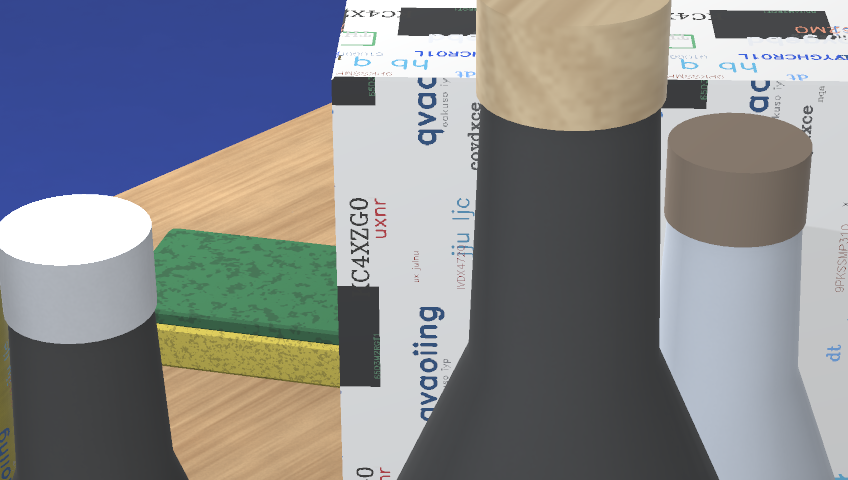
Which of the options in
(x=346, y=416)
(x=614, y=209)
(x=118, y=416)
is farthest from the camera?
(x=346, y=416)

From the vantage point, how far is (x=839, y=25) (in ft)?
1.835

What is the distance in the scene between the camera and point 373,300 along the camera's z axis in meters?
0.560

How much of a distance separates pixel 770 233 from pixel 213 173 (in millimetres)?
552

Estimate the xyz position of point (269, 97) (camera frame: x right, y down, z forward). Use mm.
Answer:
(-200, -185, 2725)

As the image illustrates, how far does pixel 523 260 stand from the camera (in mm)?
330

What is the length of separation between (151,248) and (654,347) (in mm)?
111

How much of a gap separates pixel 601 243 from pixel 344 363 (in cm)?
24.9

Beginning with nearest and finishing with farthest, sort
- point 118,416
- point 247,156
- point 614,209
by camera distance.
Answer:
1. point 614,209
2. point 118,416
3. point 247,156

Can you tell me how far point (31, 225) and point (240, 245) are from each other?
434mm

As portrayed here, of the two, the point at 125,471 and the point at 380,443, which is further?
the point at 380,443

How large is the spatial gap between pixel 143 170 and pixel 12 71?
37.3cm

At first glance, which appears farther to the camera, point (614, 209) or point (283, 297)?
point (283, 297)

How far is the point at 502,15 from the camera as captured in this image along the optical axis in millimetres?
315

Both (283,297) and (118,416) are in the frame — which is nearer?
(118,416)

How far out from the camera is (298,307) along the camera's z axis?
2.613 feet

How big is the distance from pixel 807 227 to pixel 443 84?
0.102 metres

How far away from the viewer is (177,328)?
0.797m

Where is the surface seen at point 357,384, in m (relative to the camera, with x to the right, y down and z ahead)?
(-0.018, 0.039, 0.572)

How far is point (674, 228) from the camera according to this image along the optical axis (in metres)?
0.441

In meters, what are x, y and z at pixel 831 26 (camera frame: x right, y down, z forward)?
(0.108, -0.057, 0.559)

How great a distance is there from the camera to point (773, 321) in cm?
44.4

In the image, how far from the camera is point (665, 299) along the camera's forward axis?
0.451m
